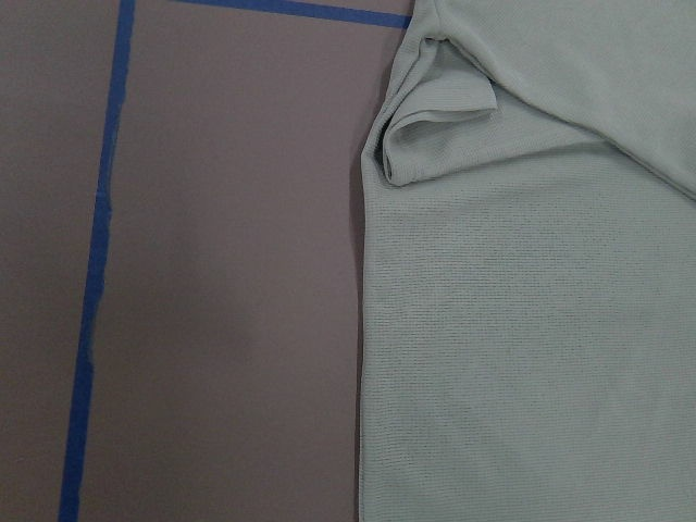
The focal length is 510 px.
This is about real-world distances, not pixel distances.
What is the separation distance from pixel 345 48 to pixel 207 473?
276 millimetres

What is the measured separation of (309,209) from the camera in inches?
12.36

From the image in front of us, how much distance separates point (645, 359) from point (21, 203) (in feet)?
1.290

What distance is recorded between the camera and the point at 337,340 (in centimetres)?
30.3

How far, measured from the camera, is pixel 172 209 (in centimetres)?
30.1

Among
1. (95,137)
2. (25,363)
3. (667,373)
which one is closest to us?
(25,363)

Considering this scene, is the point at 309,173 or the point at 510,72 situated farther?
the point at 510,72

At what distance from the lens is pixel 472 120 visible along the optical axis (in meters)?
0.342

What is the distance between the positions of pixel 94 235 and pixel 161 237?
0.122ft

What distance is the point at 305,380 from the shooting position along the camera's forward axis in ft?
0.974

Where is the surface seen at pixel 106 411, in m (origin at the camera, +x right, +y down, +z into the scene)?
(-0.134, 0.081, 0.278)

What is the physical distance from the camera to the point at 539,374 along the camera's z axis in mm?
317

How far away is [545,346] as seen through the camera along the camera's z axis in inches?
12.61

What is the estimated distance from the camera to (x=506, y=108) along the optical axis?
345mm

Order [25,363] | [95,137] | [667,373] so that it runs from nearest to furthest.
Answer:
[25,363], [95,137], [667,373]

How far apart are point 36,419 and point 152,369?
65 millimetres

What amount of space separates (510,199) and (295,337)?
0.166 m

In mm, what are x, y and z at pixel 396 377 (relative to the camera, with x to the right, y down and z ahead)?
(29, 68, 304)

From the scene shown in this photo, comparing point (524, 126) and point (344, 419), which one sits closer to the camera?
point (344, 419)

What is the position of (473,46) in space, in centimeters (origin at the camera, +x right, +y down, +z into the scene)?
(8.5, -14.8, 34.3)

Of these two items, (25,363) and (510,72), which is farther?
(510,72)

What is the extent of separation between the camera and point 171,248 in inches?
11.71

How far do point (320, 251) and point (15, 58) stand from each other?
0.216 metres
